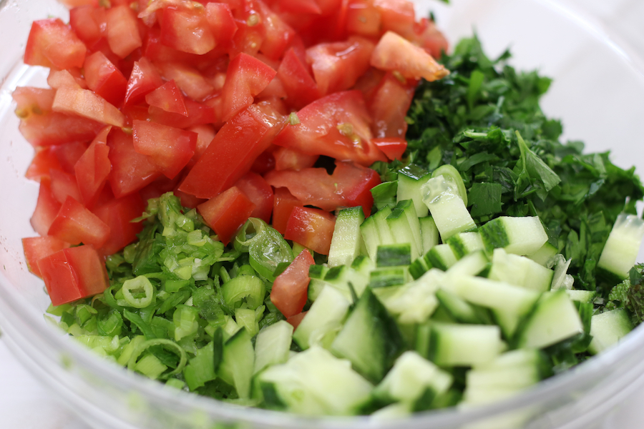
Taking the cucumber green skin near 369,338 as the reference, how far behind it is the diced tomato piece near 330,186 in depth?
My estimate is 40 millimetres.
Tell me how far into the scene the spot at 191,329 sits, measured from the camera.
About 137 millimetres from the camera.
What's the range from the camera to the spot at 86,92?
Somewhere near 145 millimetres.
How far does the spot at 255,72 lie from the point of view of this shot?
The spot at 255,72 sits about 149 millimetres away.
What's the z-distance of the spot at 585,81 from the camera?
Somewhere near 212 millimetres.
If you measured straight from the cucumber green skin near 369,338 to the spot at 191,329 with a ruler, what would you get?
Just about 44 millimetres.
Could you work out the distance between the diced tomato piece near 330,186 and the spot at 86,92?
Around 62 millimetres.
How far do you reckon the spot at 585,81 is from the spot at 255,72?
Somewhere around 124 millimetres.
